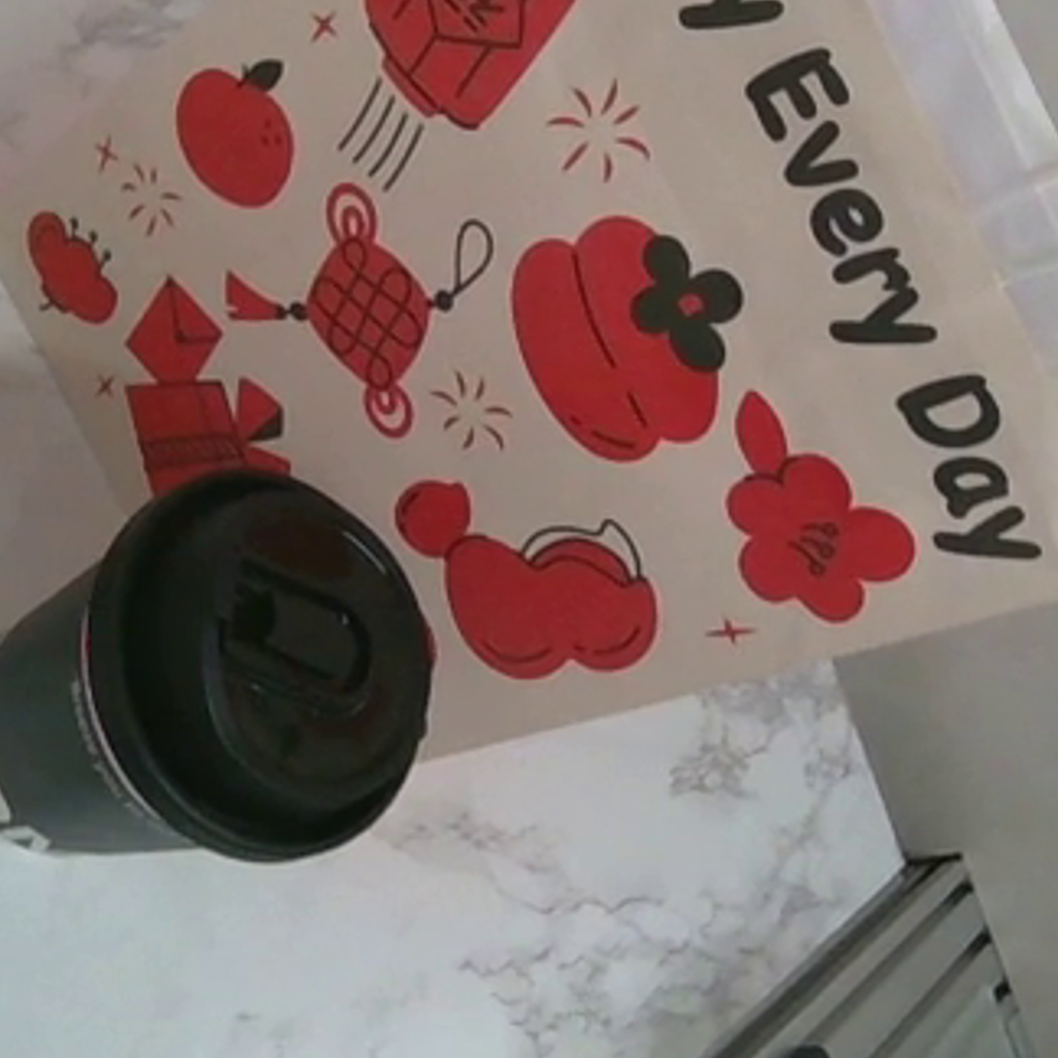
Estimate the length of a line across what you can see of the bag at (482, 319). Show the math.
True span ≈ 28.8 cm
Edges: (121, 500), (1014, 53)
Apparent span = √((1014 − 121)² + (500 − 53)²) = 999 px
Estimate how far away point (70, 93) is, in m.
0.445
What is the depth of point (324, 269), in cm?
33.4
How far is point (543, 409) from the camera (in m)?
0.312
